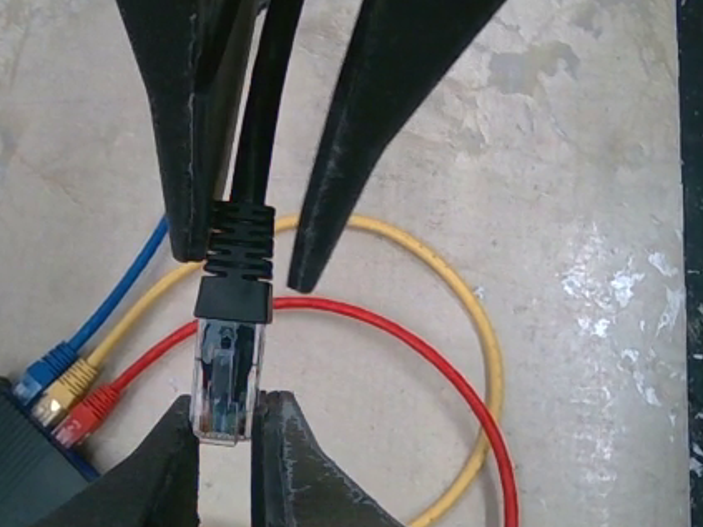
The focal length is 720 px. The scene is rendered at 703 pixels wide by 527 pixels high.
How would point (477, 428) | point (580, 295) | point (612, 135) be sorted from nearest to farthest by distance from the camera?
point (477, 428) < point (580, 295) < point (612, 135)

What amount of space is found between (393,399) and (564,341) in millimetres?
86

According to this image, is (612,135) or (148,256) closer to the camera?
(148,256)

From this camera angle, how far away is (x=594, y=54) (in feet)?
1.300

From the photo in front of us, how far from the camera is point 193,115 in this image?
3.98 inches

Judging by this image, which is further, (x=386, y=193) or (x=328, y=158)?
(x=386, y=193)

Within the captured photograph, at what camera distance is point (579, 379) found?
34.2cm

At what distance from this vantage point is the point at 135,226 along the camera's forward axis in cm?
35.8

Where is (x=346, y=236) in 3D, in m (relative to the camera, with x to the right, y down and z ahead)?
(-0.004, -0.013, 0.361)

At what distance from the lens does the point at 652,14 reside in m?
0.405

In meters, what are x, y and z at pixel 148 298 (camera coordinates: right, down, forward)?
(-0.099, 0.017, 0.339)

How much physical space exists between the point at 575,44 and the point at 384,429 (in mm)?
229

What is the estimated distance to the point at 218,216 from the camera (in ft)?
0.428

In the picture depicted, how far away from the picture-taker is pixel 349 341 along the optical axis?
1.127 feet

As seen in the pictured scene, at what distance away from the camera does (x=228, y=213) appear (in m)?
0.131

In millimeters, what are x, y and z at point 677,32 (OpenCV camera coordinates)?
(171, -122, 401)

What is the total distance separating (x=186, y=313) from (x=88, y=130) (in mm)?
117

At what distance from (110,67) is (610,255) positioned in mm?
280

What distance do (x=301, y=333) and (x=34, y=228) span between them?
15.0cm

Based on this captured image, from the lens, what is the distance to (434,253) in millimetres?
354

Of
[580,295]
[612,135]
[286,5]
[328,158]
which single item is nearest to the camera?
[328,158]

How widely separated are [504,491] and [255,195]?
0.735 feet

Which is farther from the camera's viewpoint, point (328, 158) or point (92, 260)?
point (92, 260)
